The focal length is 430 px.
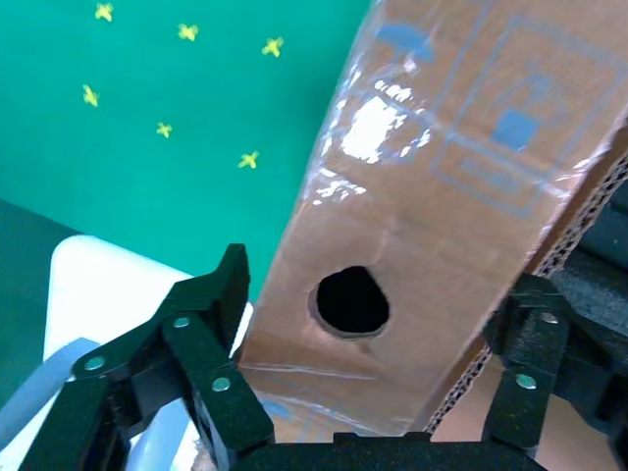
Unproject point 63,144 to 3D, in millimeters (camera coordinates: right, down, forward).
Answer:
(-209, -76, 364)

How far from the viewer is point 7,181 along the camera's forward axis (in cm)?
39.2

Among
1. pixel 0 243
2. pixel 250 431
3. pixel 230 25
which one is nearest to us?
pixel 250 431

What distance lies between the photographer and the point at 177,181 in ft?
1.174

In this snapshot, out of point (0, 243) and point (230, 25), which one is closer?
point (230, 25)

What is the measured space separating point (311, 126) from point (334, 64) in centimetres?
4.7

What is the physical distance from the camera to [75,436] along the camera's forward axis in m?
0.078

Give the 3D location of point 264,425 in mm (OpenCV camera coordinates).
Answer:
(-9, 34, 77)

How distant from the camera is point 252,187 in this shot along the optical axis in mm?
351

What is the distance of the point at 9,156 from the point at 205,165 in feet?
0.591

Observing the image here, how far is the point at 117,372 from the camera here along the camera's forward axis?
3.78 inches

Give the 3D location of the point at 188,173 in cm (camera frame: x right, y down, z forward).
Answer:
(-10.2, -5.1, 35.3)

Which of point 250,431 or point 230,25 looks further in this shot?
point 230,25

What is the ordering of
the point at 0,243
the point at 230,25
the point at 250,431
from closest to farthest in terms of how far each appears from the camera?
the point at 250,431 → the point at 230,25 → the point at 0,243

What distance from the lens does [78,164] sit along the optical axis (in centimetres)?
37.0

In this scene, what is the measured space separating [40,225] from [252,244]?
20.8 centimetres

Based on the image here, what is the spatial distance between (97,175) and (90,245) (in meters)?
0.072

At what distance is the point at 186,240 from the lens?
15.07 inches

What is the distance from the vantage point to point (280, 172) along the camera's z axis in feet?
1.123

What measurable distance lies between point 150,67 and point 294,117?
11.2 cm

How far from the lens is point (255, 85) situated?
0.314 metres

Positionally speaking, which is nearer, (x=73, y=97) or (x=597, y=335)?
(x=597, y=335)

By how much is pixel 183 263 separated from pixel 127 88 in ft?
0.507
